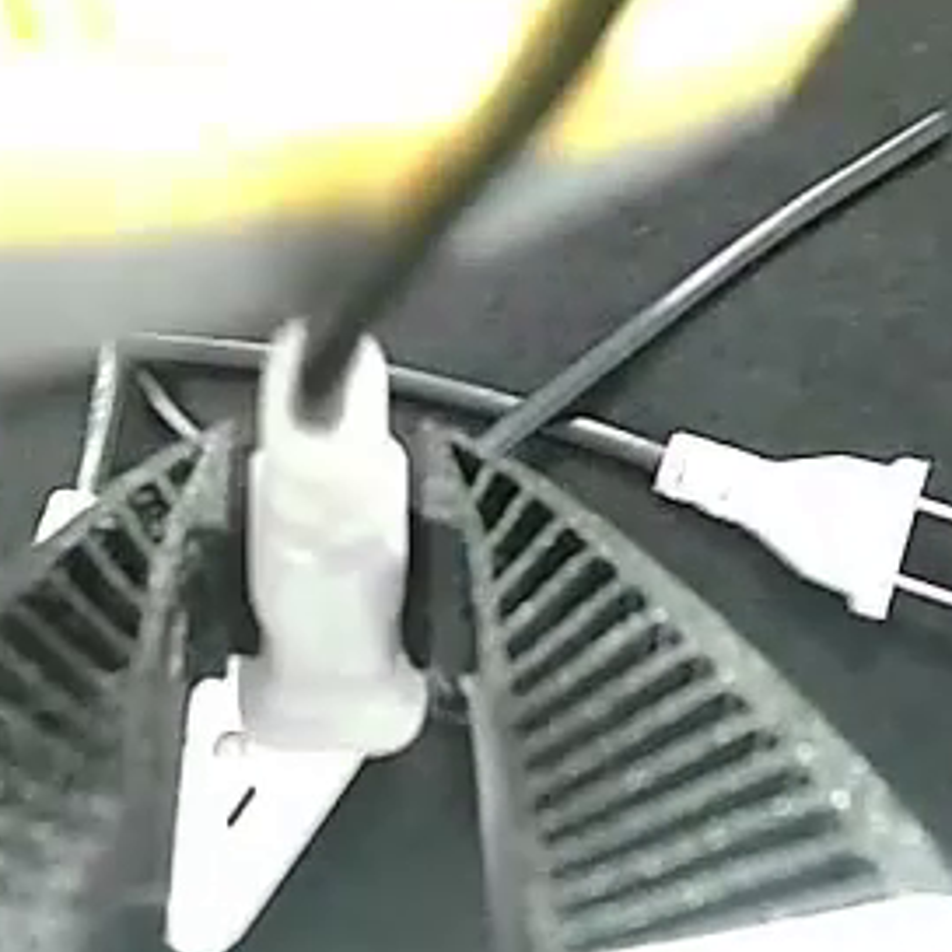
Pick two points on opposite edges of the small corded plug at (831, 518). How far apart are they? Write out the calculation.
Physical size ≈ 2.0 cm
Edge pixels: (824, 584), (838, 456)
Size in pixels = √((838 - 824)² + (584 - 456)²) = 129 px
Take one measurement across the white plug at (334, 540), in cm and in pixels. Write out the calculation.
Physical size ≈ 1.2 cm
Edge pixels: (250, 540), (407, 540)
Size in pixels = 407 - 250 = 157 px
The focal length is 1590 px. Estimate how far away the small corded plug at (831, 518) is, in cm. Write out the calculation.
Distance = focal length · physical size / size in pixels = 1590 · 2.0 / 129 = 24.7 cm
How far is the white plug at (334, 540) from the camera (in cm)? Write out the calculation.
Distance = focal length · physical size / size in pixels = 1590 · 1.2 / 157 = 12.2 cm
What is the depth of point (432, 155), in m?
0.07
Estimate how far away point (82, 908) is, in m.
0.08
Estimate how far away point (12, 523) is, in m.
0.25
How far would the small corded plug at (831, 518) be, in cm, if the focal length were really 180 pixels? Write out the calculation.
Distance = focal length · physical size / size in pixels = 180 · 2.0 / 129 = 2.8 cm
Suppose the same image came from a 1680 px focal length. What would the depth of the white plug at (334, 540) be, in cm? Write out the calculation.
Distance = focal length · physical size / size in pixels = 1680 · 1.2 / 157 = 12.8 cm
